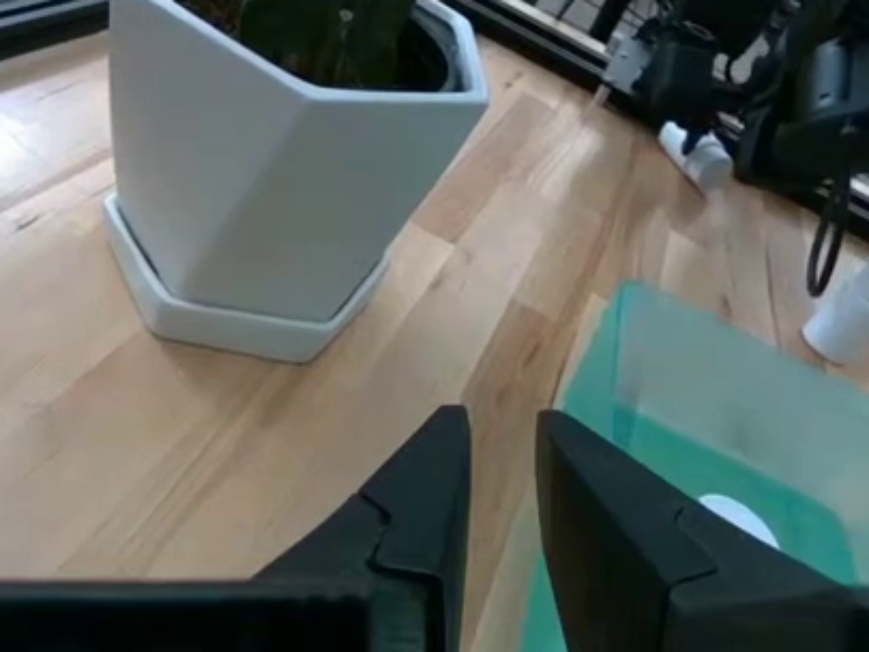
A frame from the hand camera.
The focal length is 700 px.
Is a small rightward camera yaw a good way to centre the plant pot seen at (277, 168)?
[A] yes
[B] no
[B] no

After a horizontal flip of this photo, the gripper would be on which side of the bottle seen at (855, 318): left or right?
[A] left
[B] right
[B] right

